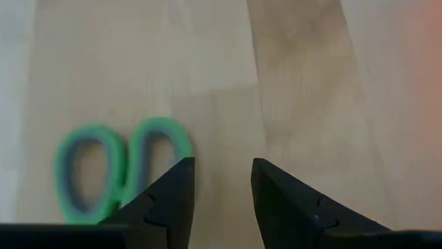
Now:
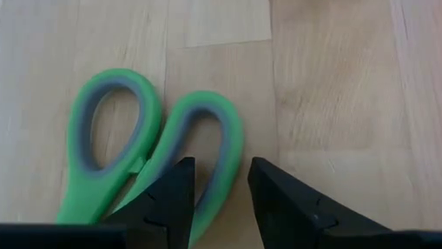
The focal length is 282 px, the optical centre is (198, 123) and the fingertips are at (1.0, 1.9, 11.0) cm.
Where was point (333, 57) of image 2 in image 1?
[310, 96]
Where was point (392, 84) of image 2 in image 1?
[361, 117]
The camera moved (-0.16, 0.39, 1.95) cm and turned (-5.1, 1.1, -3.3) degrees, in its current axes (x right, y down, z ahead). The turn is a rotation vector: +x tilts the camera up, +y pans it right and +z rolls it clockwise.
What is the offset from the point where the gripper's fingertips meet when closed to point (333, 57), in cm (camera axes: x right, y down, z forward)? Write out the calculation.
In image 1: (310, 96)
Lens distortion: small
Without the rotation = (310, 96) rotated by (5.1, -1.1, 3.3) degrees = (307, 77)
Disparity in x = 307 - 333 = -26 px
Pixels from centre = 307 - 198 = 109 px
Depth = (focal length * move right - pixels from centre * move ahead) / disparity = (282 * (-0.16) - 109 * 1.95) / (-26) = (-45.12 - 212.55) / (-26) = -257.67 / (-26) = 9.9 cm
Right of the camera = (x - centre x) * depth / focal length = (333 - 198) * 9.9 / 282 = 4.7 cm
Down from the camera = (y - centre y) * depth / focal length = (57 - 123) * 9.9 / 282 = -2.3 cm
Offset = (right, down, depth) - fingertips = (4.7, -2.3, 9.9) - (1.0, 1.9, 11.0) = (3.7, -4.2, -1.1) cm
Between the fingers? no
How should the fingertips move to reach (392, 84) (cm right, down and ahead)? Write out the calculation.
In image 1: (361, 117)
Lens distortion: small
Without the rotation = (361, 117) rotated by (5.1, -1.1, 3.3) degrees = (355, 101)
Disparity in x = 355 - 392 = -37 px
Pixels from centre = 355 - 198 = 157 px
Depth = (focal length * move right - pixels from centre * move ahead) / disparity = (282 * (-0.16) - 157 * 1.95) / (-37) = (-45.12 - 306.15) / (-37) = -351.27 / (-37) = 9.5 cm
Right of the camera = (x - centre x) * depth / focal length = (392 - 198) * 9.5 / 282 = 6.5 cm
Down from the camera = (y - centre y) * depth / focal length = (84 - 123) * 9.5 / 282 = -1.3 cm
Offset = (right, down, depth) - fingertips = (6.5, -1.3, 9.5) - (1.0, 1.9, 11.0) = (5.5, -3.2, -1.5) cm
Between the fingers? no
